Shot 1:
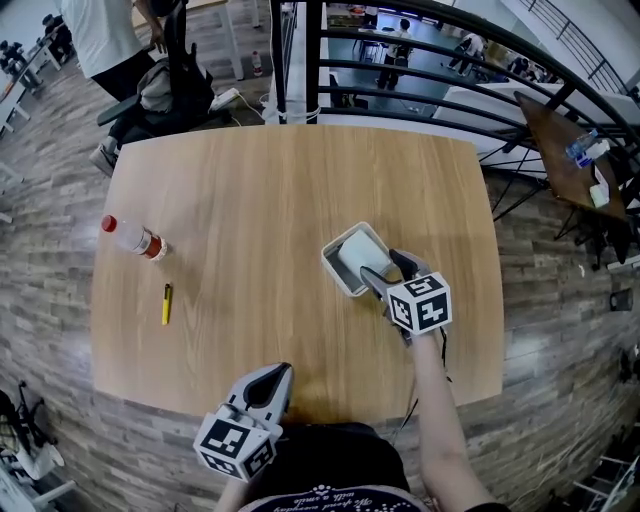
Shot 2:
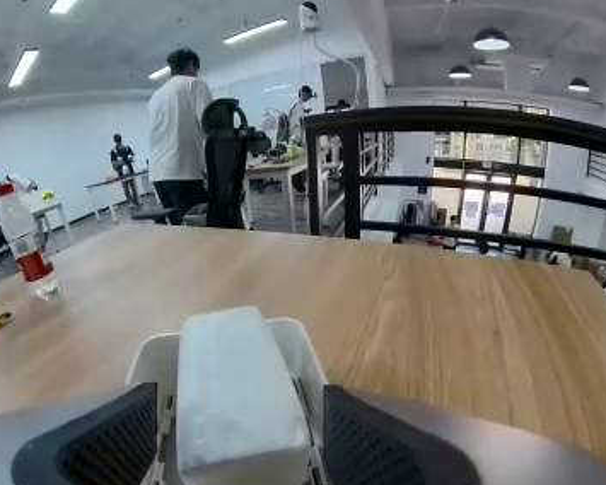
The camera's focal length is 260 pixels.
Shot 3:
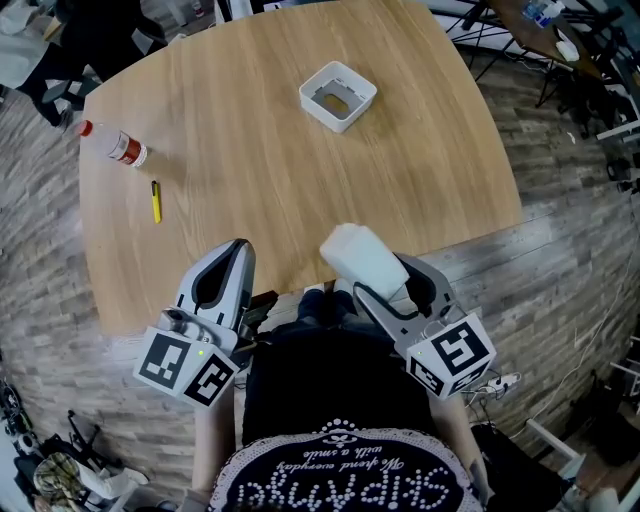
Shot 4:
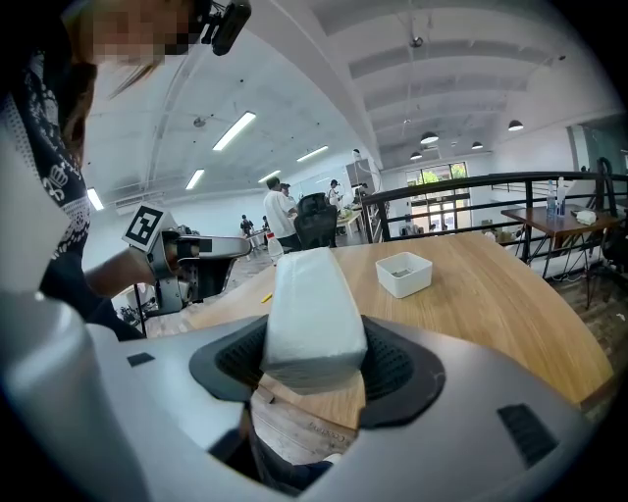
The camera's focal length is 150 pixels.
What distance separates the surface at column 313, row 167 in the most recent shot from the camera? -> 5325 millimeters
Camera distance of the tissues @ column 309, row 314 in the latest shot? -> 77 millimeters
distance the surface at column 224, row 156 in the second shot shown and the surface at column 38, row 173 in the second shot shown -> 4798 millimeters
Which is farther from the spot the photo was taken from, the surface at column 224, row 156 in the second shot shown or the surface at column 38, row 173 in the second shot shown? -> the surface at column 38, row 173 in the second shot shown
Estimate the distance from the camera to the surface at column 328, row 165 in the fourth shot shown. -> 5154 millimeters
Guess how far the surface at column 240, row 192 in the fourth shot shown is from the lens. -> 5381 millimeters
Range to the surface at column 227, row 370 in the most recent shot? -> 48 millimeters
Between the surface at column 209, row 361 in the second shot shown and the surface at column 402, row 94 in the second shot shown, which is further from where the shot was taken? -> the surface at column 402, row 94 in the second shot shown
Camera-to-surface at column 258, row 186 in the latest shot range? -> 5829 millimeters
